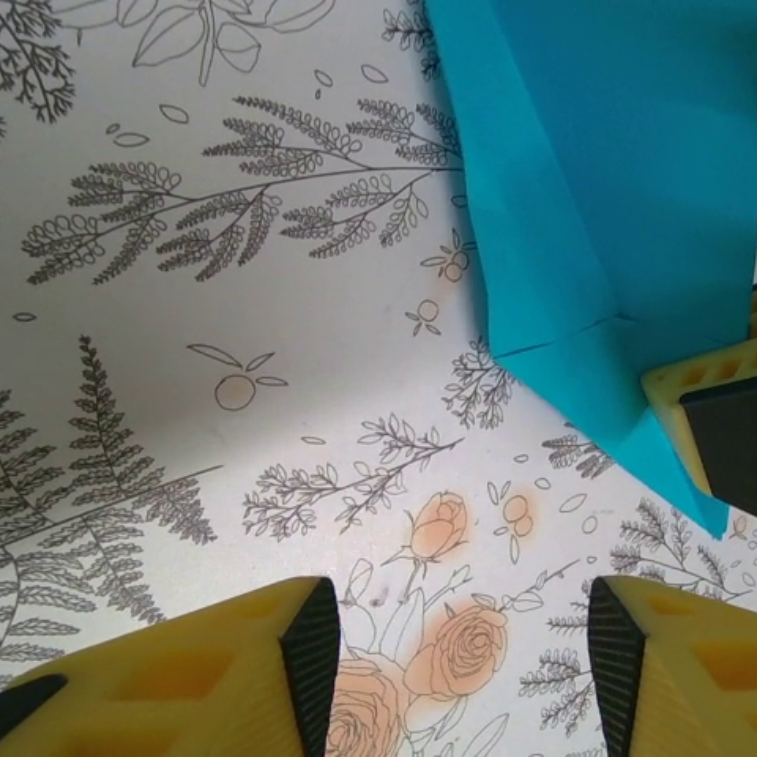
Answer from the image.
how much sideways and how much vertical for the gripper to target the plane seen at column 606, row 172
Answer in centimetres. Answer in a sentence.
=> Aligning the claw with the plane seen at column 606, row 172 in the gripper's frame takes 4.0 cm to the right and 4.9 cm up.
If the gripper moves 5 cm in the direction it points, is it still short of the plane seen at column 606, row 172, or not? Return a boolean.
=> True
